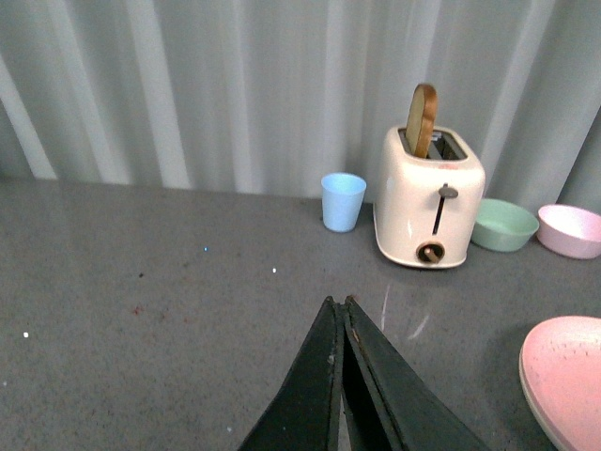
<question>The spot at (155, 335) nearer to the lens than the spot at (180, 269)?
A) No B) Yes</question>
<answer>B</answer>
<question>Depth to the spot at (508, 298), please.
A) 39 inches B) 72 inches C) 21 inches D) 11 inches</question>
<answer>C</answer>
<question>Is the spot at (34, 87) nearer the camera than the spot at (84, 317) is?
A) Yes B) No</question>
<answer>B</answer>
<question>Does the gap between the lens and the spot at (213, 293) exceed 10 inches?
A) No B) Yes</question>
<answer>B</answer>
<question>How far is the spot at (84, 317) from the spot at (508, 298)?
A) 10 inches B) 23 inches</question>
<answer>B</answer>
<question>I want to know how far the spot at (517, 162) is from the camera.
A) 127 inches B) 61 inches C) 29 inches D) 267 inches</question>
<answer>C</answer>
